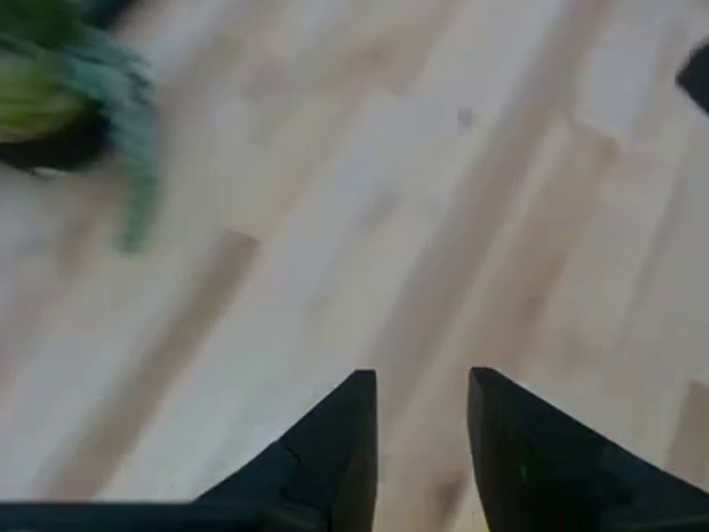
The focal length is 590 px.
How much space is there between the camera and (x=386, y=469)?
12.27 inches

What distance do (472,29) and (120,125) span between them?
26.9cm

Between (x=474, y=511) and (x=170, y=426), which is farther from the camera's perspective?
(x=170, y=426)

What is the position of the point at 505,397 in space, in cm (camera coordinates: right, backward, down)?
(2.4, -9.0, 2.0)

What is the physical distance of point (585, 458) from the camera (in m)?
0.07

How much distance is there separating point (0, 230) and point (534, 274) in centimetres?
35.8

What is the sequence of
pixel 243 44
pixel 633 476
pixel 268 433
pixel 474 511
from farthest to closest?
pixel 243 44 → pixel 268 433 → pixel 474 511 → pixel 633 476

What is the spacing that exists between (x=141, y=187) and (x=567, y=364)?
0.975 feet

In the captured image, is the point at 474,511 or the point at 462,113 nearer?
the point at 474,511

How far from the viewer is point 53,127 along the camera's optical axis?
0.37 m

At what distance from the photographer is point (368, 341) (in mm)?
347

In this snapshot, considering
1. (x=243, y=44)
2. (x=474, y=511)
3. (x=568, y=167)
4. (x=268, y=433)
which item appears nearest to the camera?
(x=474, y=511)

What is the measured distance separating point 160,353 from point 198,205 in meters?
0.11

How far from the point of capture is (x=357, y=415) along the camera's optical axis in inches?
3.27

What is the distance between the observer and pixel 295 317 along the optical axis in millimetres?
358

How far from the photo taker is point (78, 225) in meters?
0.41

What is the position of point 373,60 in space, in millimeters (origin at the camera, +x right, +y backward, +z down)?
(15, -451, -155)

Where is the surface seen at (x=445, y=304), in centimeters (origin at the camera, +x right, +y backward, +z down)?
(5.6, -35.3, 2.4)

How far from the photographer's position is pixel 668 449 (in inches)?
11.87

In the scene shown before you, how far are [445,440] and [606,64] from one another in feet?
0.99

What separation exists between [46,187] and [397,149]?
0.25 metres

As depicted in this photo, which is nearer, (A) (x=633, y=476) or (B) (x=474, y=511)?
(A) (x=633, y=476)

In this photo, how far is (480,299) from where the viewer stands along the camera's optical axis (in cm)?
35.2
